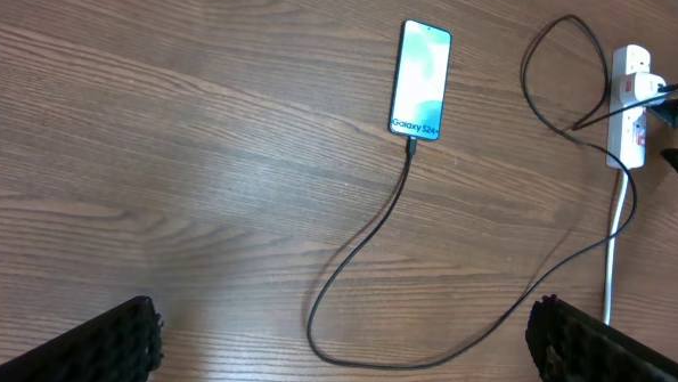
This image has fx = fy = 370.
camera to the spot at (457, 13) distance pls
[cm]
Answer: 53.0 cm
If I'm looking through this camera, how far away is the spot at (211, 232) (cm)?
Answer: 42.4 cm
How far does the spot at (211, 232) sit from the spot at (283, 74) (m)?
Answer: 0.206 m
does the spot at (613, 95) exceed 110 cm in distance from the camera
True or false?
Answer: false
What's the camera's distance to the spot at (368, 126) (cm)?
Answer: 48.6 cm
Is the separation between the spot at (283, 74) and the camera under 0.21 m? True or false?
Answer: false
